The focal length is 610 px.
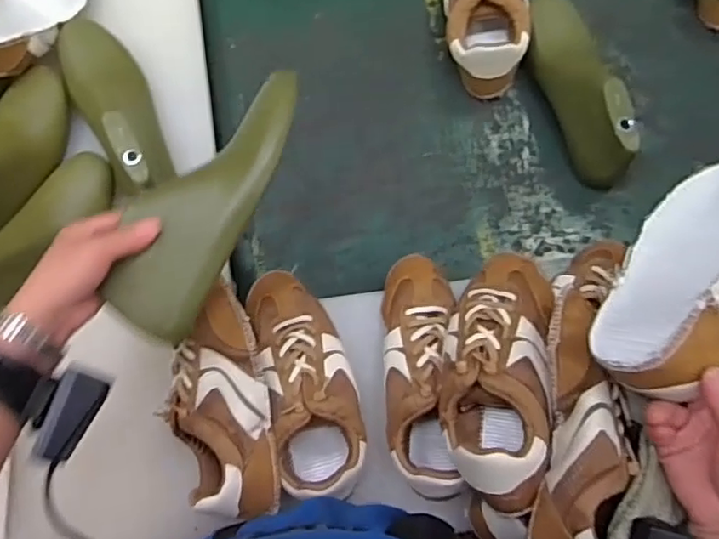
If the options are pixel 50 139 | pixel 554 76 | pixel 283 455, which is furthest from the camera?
pixel 554 76

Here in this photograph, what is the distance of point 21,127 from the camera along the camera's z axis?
1.952ft

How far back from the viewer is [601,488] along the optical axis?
1.516 feet

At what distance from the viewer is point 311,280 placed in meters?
0.680

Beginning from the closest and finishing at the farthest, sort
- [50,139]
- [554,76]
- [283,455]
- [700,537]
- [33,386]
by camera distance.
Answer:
[33,386]
[700,537]
[283,455]
[50,139]
[554,76]

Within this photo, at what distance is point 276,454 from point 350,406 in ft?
0.266

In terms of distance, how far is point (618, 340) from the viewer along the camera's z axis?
453 millimetres

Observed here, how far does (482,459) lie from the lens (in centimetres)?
48.2

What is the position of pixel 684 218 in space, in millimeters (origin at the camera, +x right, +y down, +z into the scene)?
(253, -40, 517)

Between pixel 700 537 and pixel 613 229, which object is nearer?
pixel 700 537

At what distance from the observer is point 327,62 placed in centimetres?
73.6

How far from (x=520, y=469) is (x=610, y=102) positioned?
403 mm

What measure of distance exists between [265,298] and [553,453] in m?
0.290

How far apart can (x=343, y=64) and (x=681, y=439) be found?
1.707 feet

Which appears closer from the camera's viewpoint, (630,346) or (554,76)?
(630,346)

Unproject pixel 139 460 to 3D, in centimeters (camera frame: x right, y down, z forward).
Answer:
(-23.7, 20.5, 62.5)

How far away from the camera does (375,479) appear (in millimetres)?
593

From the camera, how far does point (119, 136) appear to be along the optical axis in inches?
22.34

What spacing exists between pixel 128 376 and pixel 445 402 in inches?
13.22

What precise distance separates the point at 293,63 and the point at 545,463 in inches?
20.48

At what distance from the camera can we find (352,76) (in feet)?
2.400

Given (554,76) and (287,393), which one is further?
(554,76)

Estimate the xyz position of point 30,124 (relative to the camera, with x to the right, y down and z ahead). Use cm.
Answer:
(-34.5, -15.2, 60.1)
